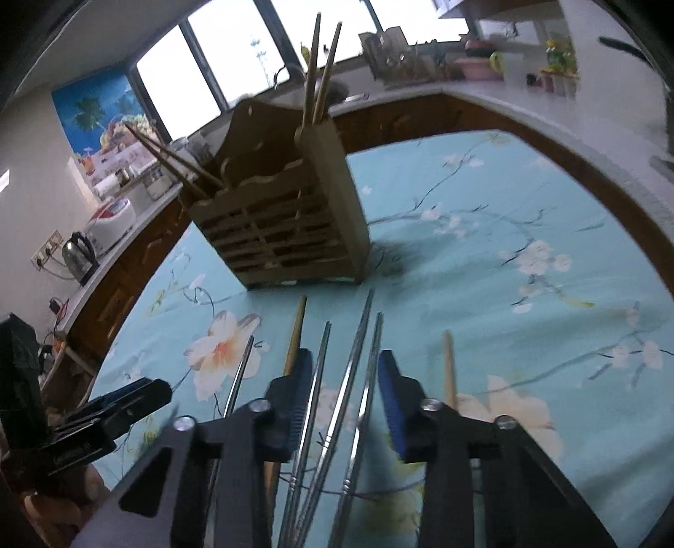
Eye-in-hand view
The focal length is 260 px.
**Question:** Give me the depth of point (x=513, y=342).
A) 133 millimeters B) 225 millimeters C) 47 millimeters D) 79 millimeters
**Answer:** A

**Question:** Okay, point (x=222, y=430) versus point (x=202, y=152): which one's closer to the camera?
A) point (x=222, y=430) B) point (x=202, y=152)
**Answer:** A

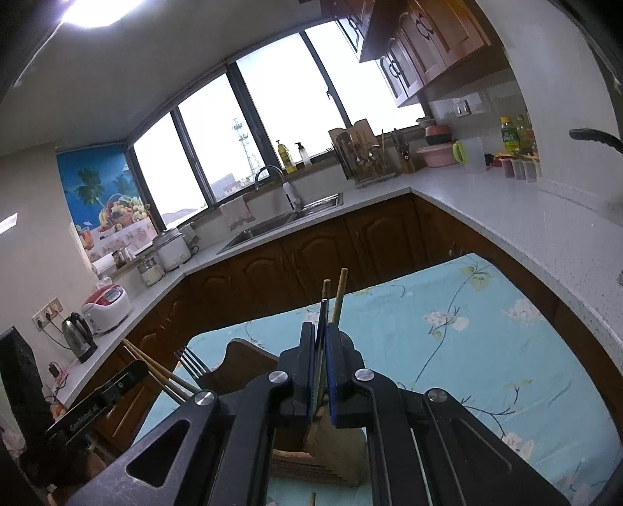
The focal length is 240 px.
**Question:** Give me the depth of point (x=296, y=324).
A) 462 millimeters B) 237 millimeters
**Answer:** A

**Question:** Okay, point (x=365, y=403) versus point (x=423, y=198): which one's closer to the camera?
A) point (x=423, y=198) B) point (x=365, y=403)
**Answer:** B

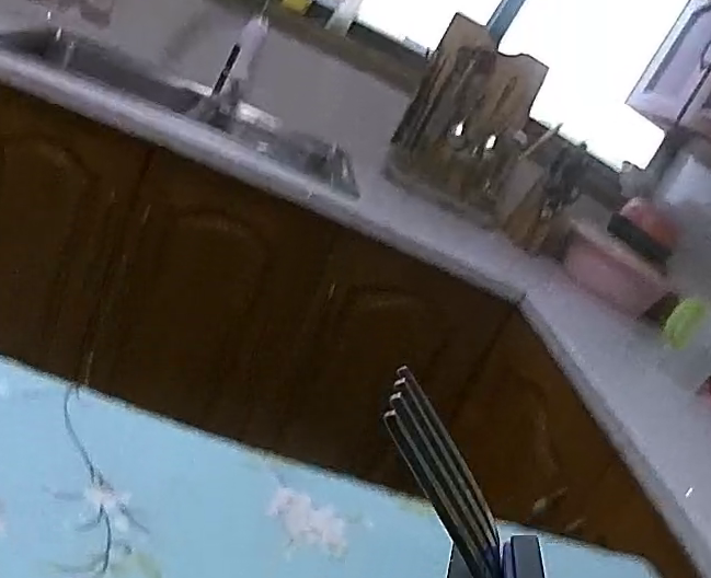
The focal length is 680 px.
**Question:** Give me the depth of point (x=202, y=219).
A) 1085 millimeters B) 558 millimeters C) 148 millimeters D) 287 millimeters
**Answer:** A

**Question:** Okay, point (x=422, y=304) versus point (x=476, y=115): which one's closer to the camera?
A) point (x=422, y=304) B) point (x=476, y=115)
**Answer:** A

